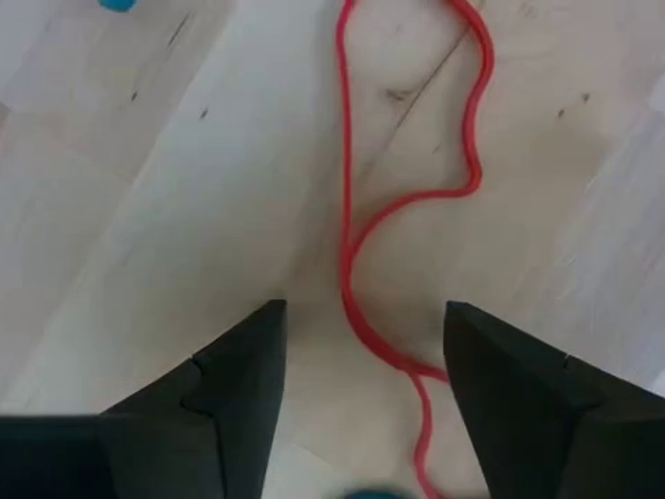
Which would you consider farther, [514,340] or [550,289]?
[550,289]

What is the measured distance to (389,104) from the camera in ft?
0.323

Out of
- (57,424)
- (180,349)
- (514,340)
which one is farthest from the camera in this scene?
(180,349)

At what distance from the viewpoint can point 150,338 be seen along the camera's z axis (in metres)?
0.105

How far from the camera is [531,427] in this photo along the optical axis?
0.072 metres

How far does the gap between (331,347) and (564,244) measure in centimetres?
5.9

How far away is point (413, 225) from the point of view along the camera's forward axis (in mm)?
103

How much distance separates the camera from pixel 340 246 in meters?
0.103

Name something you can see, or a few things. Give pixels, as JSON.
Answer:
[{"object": "red rubber band", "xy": [347, 270]}]

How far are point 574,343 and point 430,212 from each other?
0.156 ft

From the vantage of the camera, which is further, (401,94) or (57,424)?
(401,94)

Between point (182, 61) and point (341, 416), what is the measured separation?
0.290 feet

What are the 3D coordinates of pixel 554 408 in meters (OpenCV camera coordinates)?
(0.033, 0.023, 0.066)

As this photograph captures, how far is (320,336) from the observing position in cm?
10.6

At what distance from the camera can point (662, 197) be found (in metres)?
0.103

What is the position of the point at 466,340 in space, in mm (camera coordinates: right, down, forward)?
(28, 19, 96)

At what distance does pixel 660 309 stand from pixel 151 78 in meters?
0.128

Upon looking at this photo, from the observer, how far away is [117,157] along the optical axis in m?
0.098
